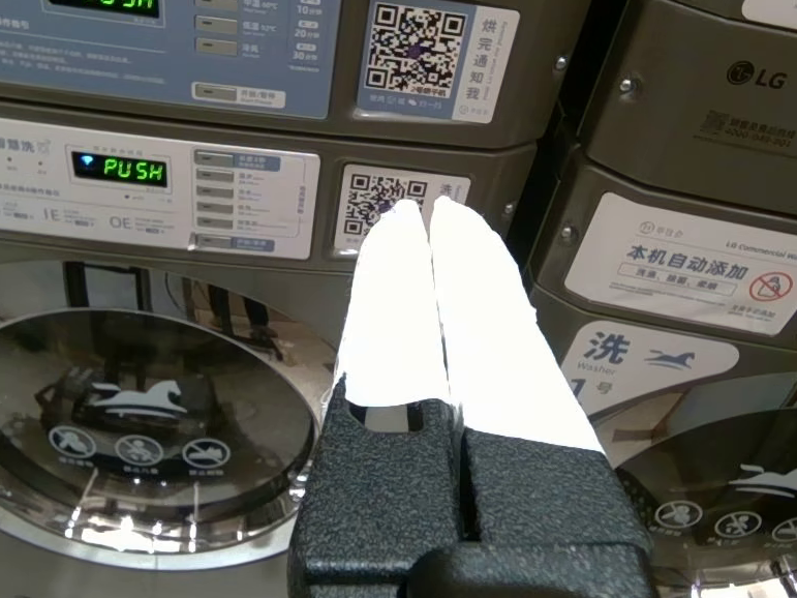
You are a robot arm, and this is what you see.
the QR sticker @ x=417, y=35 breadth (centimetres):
6.2
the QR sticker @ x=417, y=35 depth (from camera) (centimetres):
45.0
